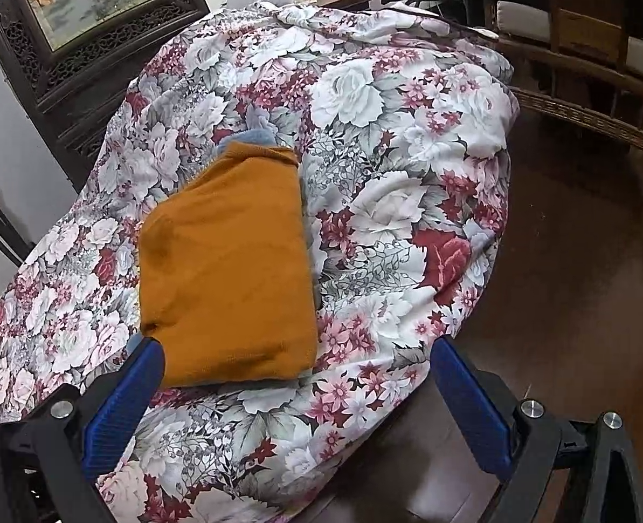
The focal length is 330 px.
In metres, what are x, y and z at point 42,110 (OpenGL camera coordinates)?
(-0.801, 0.428, -0.625)

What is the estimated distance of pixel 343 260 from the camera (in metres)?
0.324

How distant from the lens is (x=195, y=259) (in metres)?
0.299

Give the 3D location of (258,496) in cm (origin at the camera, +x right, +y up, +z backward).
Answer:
(-4.6, -18.9, -21.2)

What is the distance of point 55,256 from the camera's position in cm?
65.7

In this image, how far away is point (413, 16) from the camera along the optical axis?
33.0 cm

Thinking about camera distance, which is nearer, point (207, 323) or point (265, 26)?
point (207, 323)

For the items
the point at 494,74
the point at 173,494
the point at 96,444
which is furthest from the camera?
the point at 494,74

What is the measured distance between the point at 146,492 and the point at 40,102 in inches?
39.77

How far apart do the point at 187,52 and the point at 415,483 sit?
2.812ft

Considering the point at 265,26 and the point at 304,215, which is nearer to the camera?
the point at 304,215

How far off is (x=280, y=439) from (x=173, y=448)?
0.315ft

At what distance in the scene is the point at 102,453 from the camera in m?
0.063

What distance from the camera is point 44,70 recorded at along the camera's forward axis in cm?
56.6

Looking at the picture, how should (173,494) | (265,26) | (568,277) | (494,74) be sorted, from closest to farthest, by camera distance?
(173,494), (494,74), (265,26), (568,277)

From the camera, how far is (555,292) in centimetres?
57.7

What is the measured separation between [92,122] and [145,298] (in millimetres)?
805

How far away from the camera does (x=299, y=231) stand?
0.306 m

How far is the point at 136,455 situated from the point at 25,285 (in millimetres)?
721

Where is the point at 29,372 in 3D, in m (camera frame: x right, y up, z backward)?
(-0.554, -0.227, -0.426)

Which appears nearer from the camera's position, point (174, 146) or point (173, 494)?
point (173, 494)

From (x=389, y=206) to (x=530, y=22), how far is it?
68.0 cm

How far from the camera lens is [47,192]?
3.115 ft
